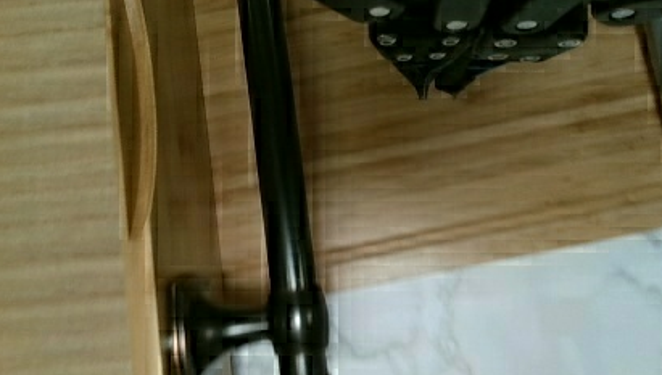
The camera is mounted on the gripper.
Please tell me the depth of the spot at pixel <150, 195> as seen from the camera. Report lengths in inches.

8.4 inches.

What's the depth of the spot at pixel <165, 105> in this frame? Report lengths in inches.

The camera is 9.6 inches from the spot at pixel <165, 105>.

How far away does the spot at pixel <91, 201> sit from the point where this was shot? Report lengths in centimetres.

Roughly 30.4 centimetres from the viewpoint.

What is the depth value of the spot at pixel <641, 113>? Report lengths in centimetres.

About 28.4 centimetres.

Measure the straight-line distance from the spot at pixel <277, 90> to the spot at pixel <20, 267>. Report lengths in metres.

I'd say 0.196 metres.

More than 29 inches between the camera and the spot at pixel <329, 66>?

no

